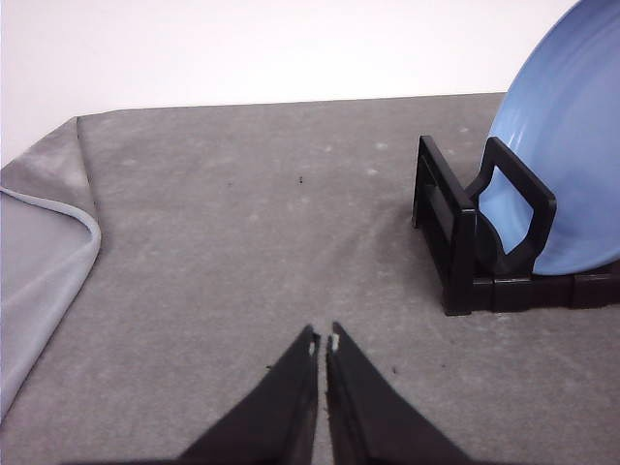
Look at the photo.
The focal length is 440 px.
i need the depth for point (157, 176)
Options: 0.701m | 1.398m | 0.990m | 0.497m
0.497m
i need the depth for point (323, 89)
Options: 1.480m | 0.702m
0.702m
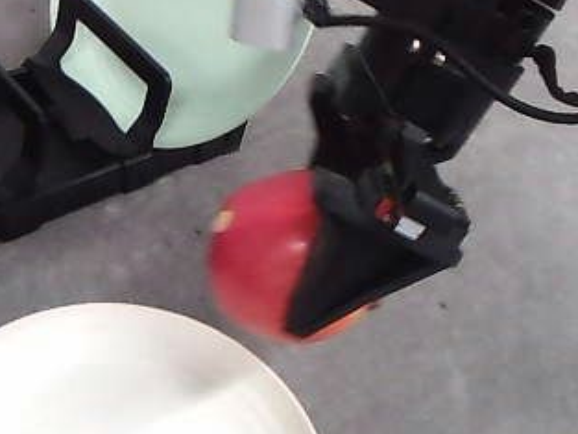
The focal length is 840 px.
i need the depth for point (525, 189)
Options: 0.679m | 1.185m
0.679m
i need the depth for point (106, 294)
Options: 0.925m | 0.484m
0.484m
